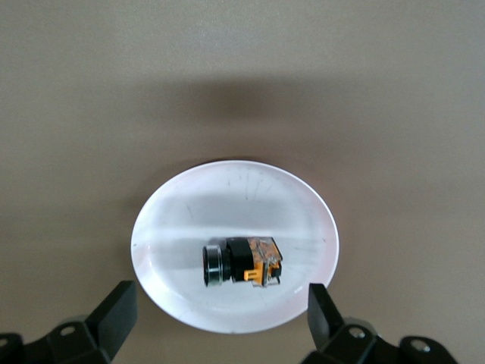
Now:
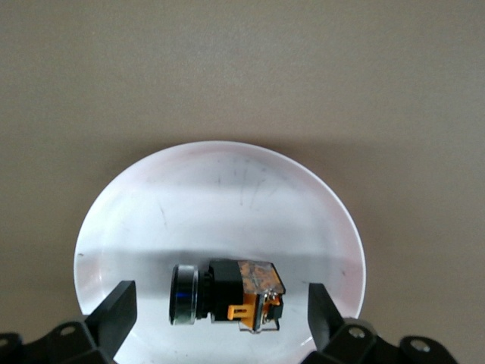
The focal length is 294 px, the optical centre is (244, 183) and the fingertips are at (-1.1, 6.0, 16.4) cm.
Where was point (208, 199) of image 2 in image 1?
[222, 196]
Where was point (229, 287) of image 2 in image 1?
[244, 259]
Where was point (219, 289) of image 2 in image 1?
[236, 261]
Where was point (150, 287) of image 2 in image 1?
[184, 260]
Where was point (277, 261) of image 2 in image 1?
[275, 235]
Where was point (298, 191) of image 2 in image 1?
[288, 186]
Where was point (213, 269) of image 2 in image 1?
[230, 247]
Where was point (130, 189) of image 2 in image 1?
[164, 196]
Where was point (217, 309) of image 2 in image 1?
[236, 274]
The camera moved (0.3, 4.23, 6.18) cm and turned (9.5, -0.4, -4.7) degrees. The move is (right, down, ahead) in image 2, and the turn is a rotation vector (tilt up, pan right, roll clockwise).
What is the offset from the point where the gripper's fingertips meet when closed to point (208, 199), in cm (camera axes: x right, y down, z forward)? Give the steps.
In image 1: (222, 196)
Lens distortion: small
Corrected for the turn = (222, 196) rotated by (-9.5, 0.4, 4.7) degrees = (221, 244)
Shift in y = 244 - 199 = 45 px
Pixels from centre = 244 - 183 = 61 px
Depth = (focal length * move down - pixels from centre * move ahead) / shift = (294 * 4.23 - 61 * 6.18) / 45 = (1243.62 - 376.98) / 45 = 866.64 / 45 = 19.3 cm
Right of the camera = (x - centre x) * depth / focal length = (208 - 244) * 19.3 / 294 = -2.4 cm
Down from the camera = (y - centre y) * depth / focal length = (199 - 183) * 19.3 / 294 = 1.1 cm
Offset = (right, down, depth) - fingertips = (-2.4, 1.1, 19.3) - (-1.1, 6.0, 16.4) = (-1.3, -4.9, 2.9) cm
Between the fingers? no
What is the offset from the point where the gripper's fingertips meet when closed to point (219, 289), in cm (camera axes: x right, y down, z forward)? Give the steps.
In image 1: (236, 261)
Lens distortion: small
Corrected for the turn = (236, 261) rotated by (-9.5, 0.4, 4.7) degrees = (229, 315)
Shift in y = 315 - 289 = 26 px
Pixels from centre = 315 - 183 = 132 px
Depth = (focal length * move down - pixels from centre * move ahead) / shift = (294 * 4.23 - 132 * 6.18) / 26 = (1243.62 - 815.76) / 26 = 427.86 / 26 = 16.5 cm
Right of the camera = (x - centre x) * depth / focal length = (219 - 244) * 16.5 / 294 = -1.4 cm
Down from the camera = (y - centre y) * depth / focal length = (289 - 183) * 16.5 / 294 = 5.9 cm
Offset = (right, down, depth) - fingertips = (-1.4, 5.9, 16.5) - (-1.1, 6.0, 16.4) = (-0.3, -0.1, 0.1) cm
Between the fingers? yes
